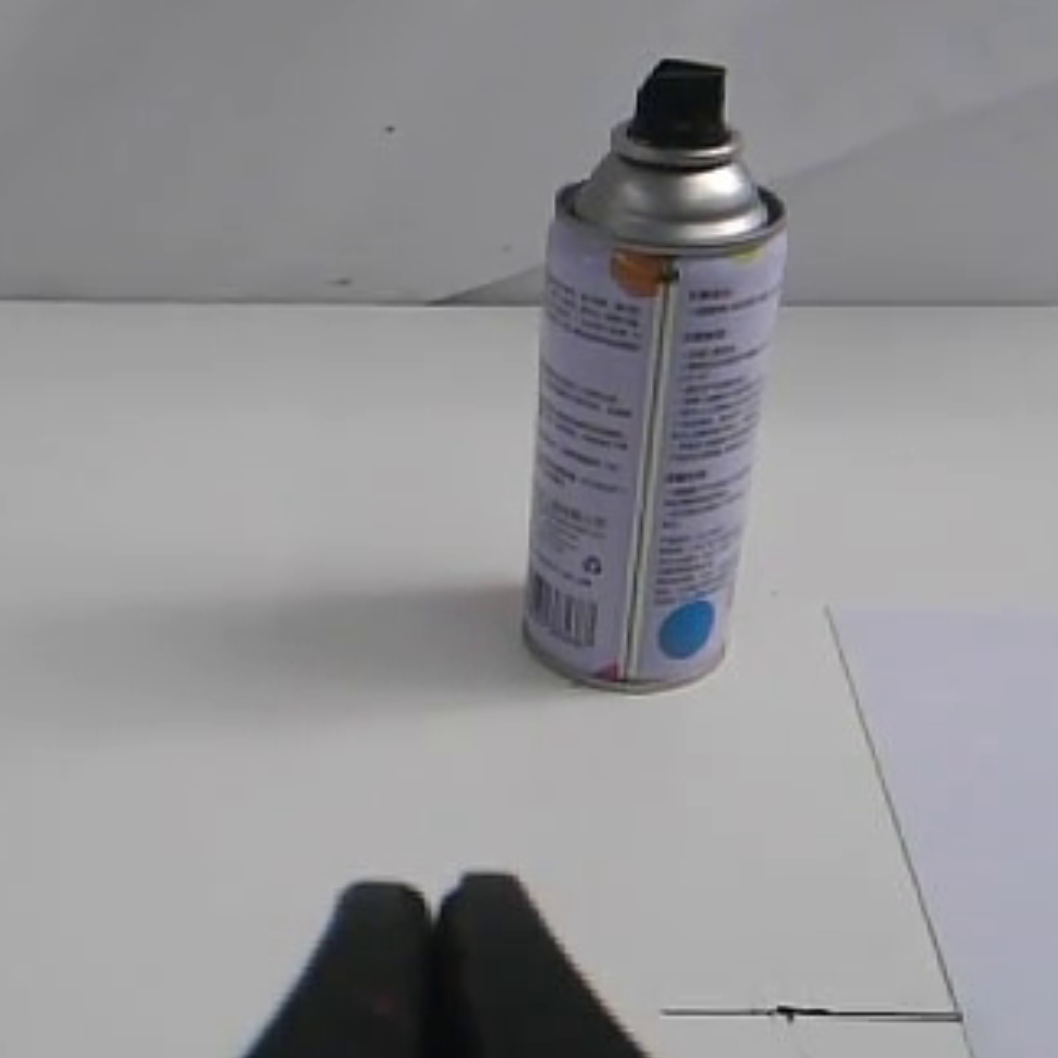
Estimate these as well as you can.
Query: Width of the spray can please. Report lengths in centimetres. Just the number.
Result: 5.6
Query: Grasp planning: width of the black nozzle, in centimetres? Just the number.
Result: 2.0
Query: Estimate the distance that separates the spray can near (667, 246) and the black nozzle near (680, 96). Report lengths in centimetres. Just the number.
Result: 3.6
